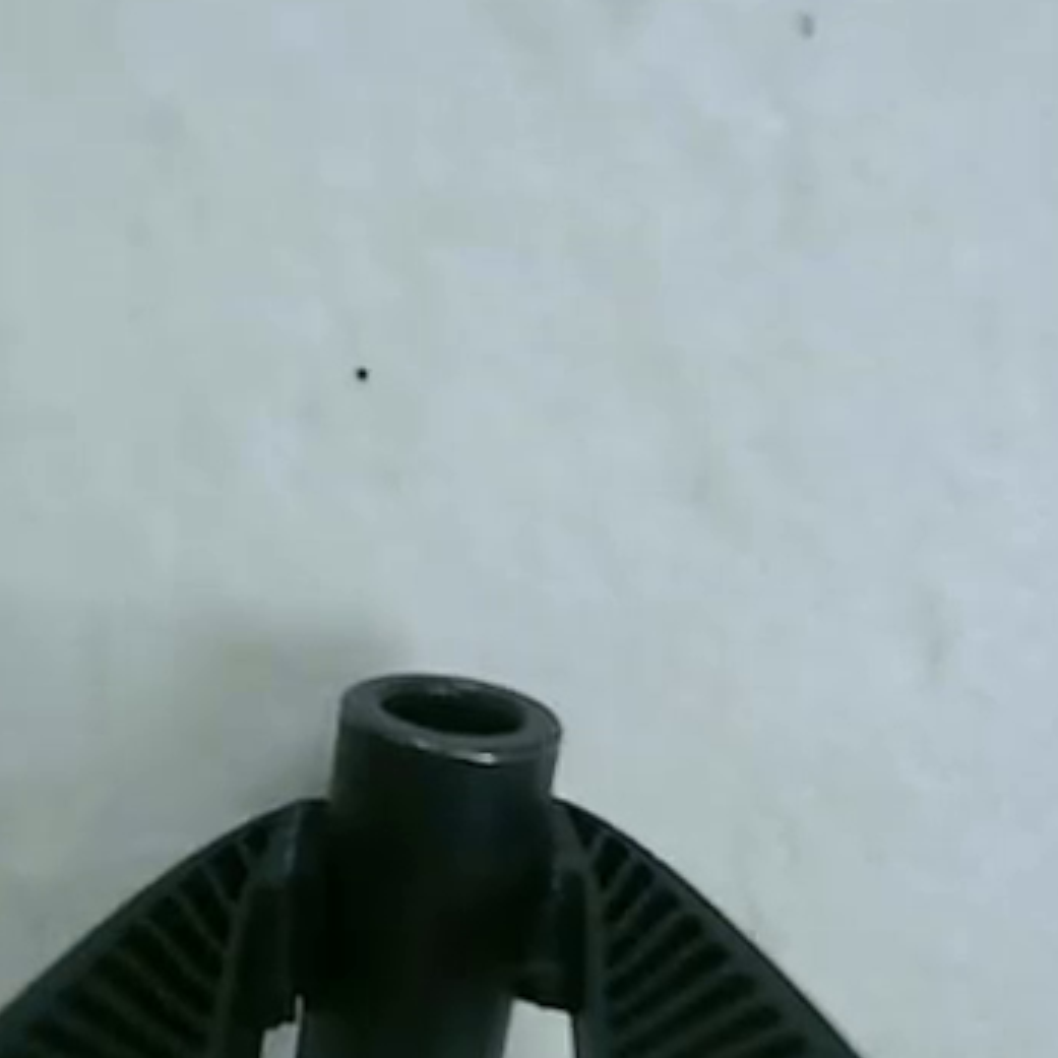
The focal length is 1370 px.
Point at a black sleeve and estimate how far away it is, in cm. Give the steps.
Position in the image: (422, 965)
Edge pixels: (325, 886), (544, 924)
Apparent size = √((544 − 325)² + (924 − 886)²) = 222 px
Real size ≈ 2.1 cm
Distance = focal length × real size / apparent size = 1370 × 2.1 / 222 = 13.0 cm
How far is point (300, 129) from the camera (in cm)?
15.8
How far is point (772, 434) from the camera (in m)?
0.167
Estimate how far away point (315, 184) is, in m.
0.158
